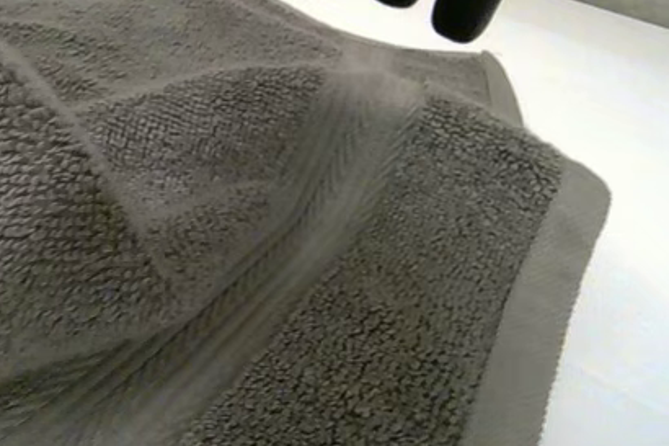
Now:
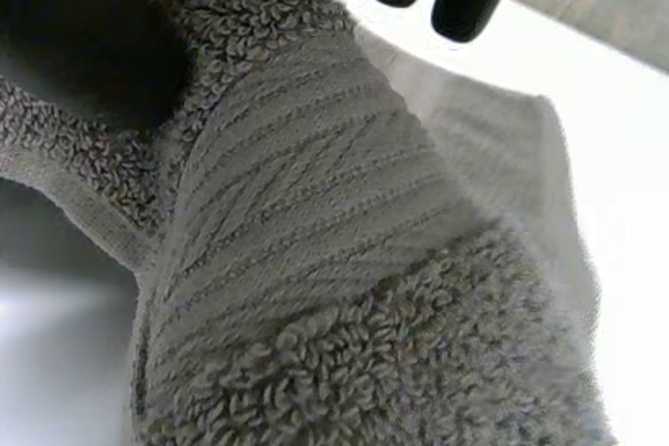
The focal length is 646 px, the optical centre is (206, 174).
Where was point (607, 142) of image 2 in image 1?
[538, 81]
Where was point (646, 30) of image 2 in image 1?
out of view
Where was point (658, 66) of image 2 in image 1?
out of view
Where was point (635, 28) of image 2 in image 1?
out of view
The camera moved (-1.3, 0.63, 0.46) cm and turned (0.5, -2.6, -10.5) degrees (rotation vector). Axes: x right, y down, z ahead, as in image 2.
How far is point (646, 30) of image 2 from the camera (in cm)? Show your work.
Same point in image 1: out of view, so can't triangulate
Estimated depth ≈ 60.7 cm
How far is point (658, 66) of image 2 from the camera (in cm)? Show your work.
Same point in image 1: out of view, so can't triangulate
Estimated depth ≈ 60.4 cm
